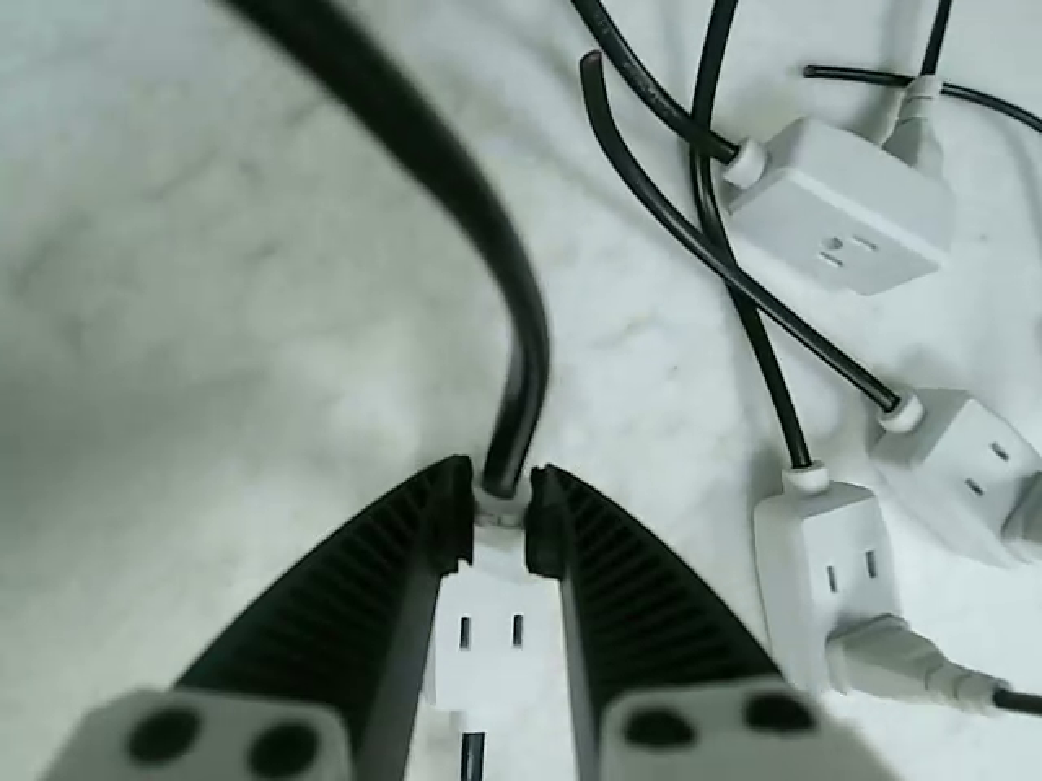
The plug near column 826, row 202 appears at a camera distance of 166 mm.
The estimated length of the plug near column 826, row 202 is 53 mm.
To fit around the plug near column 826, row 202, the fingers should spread 34 mm.
